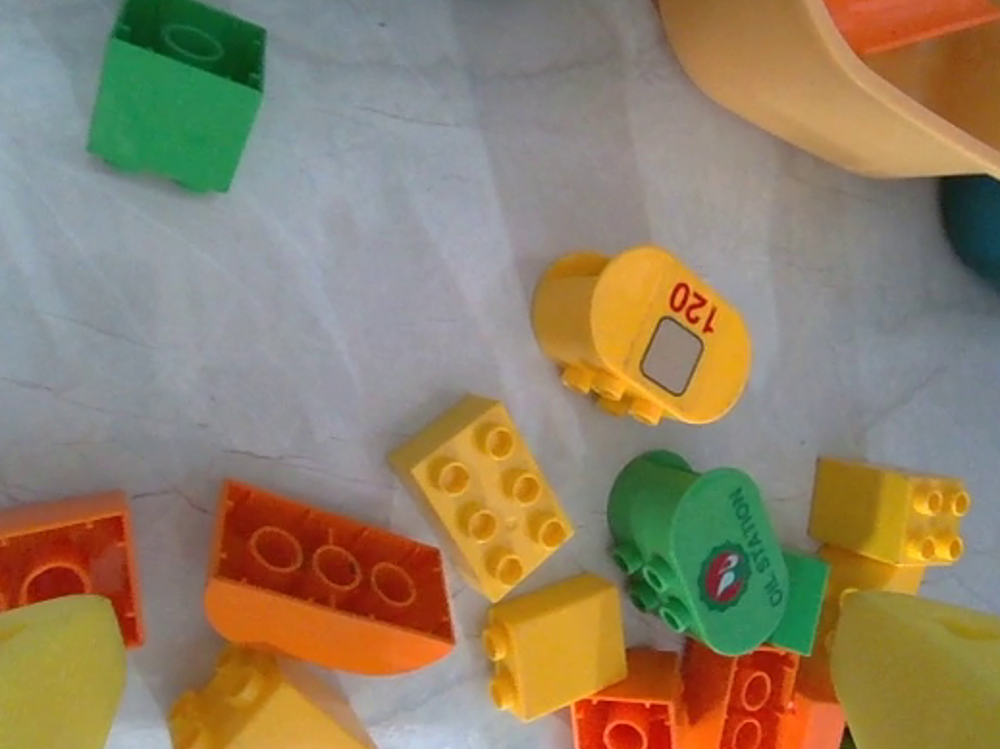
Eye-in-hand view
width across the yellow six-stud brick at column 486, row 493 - 0.03 metres
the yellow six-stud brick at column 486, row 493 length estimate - 0.05 metres
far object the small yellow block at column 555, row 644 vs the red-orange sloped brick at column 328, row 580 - The small yellow block
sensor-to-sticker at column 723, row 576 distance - 0.23 metres
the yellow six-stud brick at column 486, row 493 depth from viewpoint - 0.21 metres
